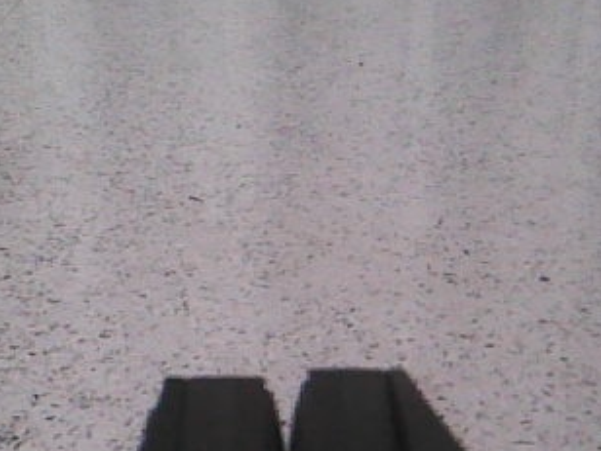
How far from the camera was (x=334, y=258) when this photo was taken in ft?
1.049

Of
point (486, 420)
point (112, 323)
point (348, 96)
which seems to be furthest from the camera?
point (348, 96)

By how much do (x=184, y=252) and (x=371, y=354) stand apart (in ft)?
0.265

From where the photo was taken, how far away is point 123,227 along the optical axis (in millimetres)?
336

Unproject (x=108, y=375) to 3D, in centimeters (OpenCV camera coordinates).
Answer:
(-5.3, 4.1, 26.4)

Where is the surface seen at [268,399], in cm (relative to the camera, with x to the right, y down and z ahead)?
(-0.3, 1.8, 10.1)

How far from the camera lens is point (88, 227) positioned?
33.6 cm

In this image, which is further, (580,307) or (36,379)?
(580,307)

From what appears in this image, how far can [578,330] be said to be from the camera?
0.940ft

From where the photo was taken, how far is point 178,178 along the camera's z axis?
1.218ft

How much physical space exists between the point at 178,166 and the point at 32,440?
160mm

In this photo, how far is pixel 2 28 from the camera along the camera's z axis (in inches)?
21.13

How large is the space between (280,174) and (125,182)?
60 millimetres

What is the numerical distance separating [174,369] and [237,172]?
127 millimetres

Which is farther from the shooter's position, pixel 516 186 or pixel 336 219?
pixel 516 186

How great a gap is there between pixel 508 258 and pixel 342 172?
0.083m

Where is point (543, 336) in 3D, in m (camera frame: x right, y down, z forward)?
(0.070, 0.032, 0.283)

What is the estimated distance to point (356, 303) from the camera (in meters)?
0.297

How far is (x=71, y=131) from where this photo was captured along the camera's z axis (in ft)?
1.344

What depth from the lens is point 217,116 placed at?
427mm

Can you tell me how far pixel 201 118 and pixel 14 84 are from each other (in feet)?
0.336

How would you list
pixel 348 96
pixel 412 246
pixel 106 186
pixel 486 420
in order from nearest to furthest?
pixel 486 420 < pixel 412 246 < pixel 106 186 < pixel 348 96

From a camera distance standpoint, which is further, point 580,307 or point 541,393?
point 580,307
